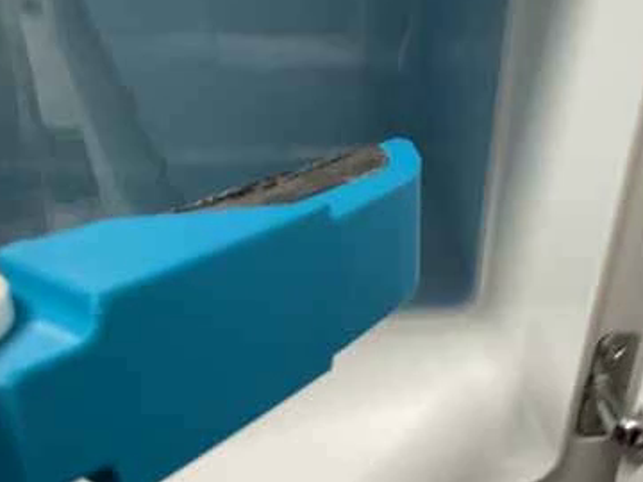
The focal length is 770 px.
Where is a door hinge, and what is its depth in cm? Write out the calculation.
Position in the image: (608, 416)
Opposite edges: (596, 344), (626, 449)
Size in pixels = √((626 − 596)² + (449 − 344)²) = 109 px
Real size ≈ 2.6 cm
Depth = focal length × real size ÷ size in pixels = 770 × 2.6 ÷ 109 = 18.4 cm
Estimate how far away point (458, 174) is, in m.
0.28
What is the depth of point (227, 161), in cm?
36.6
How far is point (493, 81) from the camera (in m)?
0.24
